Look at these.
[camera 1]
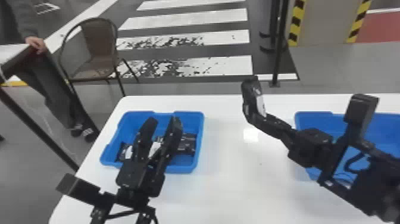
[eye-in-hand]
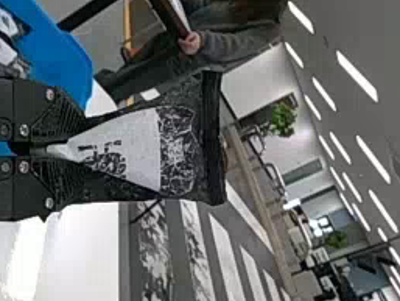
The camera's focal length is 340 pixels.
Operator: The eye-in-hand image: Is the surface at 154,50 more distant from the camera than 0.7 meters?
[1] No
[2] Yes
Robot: [2]
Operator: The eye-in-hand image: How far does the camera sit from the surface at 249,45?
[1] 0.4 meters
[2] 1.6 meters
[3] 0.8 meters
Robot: [2]
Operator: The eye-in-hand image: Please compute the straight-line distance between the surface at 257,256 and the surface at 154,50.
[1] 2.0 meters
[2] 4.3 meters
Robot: [2]
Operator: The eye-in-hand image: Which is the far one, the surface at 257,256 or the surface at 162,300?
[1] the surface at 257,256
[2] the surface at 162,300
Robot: [1]
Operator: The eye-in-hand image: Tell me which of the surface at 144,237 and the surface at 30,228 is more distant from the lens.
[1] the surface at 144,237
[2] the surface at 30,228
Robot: [1]
